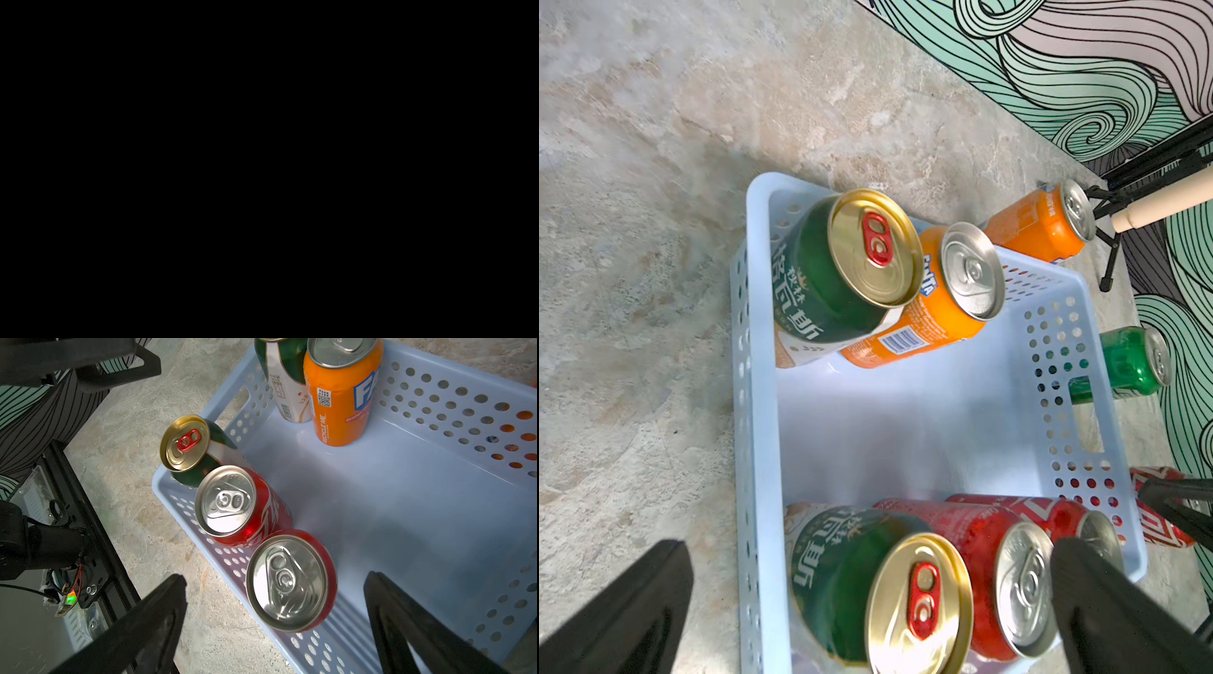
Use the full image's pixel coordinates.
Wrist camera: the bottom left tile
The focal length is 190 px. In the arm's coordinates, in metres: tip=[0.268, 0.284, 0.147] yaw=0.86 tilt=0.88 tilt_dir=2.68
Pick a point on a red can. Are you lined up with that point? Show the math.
Red can: at (290, 582)
Where the gripper would land, going straight down: (284, 606)
Gap right in the picture ~ 0.003 m
Gap up in the picture ~ 0.013 m
Picture right, in the arm's axes = (cos(yaw), sin(yaw)) = (cos(0.86), sin(0.86)) = (0.652, 0.758)
Picture up, in the arm's axes = (-sin(yaw), cos(yaw)) = (-0.758, 0.652)
Move = gap right * picture right + gap up * picture up = 0.003 * (0.652, 0.758) + 0.013 * (-0.758, 0.652) = (-0.008, 0.011) m
Goal = tip + move = (0.268, 0.284) + (-0.008, 0.011) = (0.260, 0.295) m
Distance to move = sqrt((-0.008)**2 + 0.011**2) = 0.014 m
Lined up (within 0.02 m)? 0.014 < 0.02, so yes
